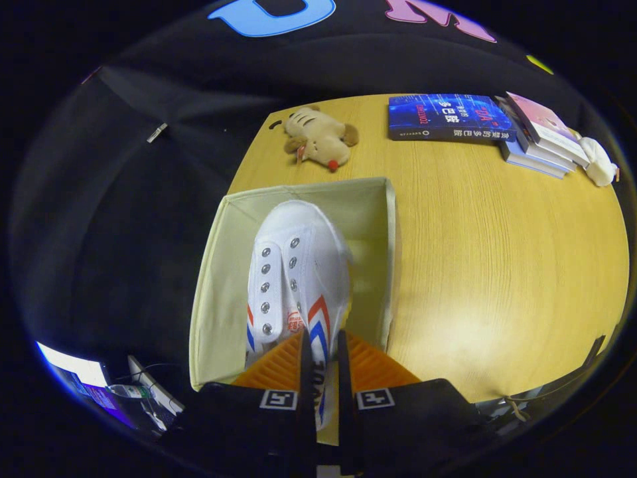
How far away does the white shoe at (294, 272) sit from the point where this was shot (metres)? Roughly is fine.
0.15 m or so.

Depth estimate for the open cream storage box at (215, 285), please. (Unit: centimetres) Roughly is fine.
21 cm from the camera.

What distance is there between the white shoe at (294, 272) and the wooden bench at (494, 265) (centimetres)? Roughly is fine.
Estimated: 29 cm.

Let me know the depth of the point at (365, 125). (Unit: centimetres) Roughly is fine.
About 45 cm from the camera.

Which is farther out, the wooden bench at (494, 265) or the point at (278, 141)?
The more distant is the point at (278, 141).

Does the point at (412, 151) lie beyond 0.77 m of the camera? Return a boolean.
False

